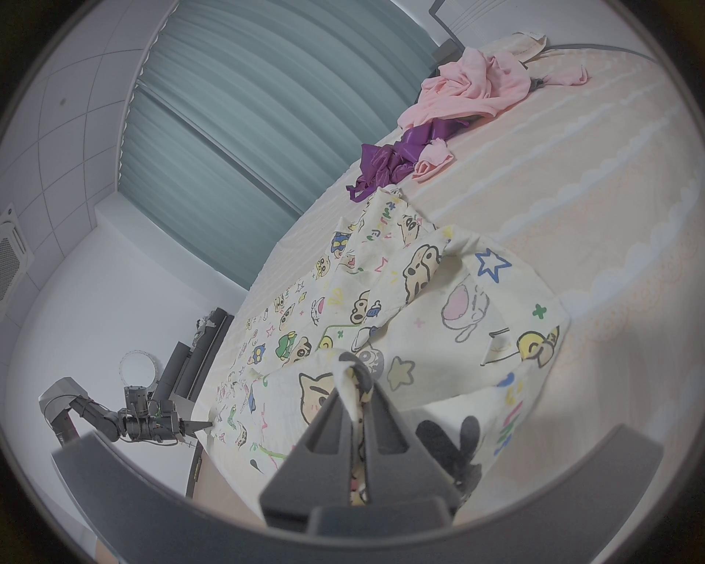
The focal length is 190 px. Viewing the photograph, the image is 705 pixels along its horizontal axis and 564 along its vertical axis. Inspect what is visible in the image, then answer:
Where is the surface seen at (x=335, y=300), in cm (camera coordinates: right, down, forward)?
(-1.9, 2.0, 21.2)

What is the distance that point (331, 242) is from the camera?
1.080 ft

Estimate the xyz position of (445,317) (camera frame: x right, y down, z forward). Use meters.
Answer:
(0.063, 0.023, 0.119)

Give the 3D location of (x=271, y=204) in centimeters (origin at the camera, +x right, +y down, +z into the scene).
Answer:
(-74.9, -72.1, 161.4)

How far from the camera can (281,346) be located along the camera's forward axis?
28.5cm

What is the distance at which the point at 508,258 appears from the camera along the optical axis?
0.317 ft

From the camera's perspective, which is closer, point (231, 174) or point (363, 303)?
point (363, 303)

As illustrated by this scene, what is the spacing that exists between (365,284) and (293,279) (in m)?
0.304

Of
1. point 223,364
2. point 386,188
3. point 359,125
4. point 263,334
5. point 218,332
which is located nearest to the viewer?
point 386,188

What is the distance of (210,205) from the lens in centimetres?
160.6

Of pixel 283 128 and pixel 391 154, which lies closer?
pixel 391 154

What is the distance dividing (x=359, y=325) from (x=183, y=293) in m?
2.737

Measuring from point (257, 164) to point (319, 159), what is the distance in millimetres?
552

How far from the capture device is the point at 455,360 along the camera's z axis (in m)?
0.097

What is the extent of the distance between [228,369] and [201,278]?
2.245 metres

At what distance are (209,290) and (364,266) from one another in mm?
2678

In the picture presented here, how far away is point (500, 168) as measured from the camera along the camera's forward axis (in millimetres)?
154

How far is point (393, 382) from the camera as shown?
0.113 meters

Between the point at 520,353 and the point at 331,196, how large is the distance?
912 mm

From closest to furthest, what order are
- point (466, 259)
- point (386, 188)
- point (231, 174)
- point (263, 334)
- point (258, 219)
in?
1. point (466, 259)
2. point (386, 188)
3. point (263, 334)
4. point (231, 174)
5. point (258, 219)

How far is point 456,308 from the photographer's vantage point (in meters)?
0.116

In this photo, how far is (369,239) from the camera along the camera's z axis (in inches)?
8.85

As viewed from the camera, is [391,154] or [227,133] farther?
[227,133]
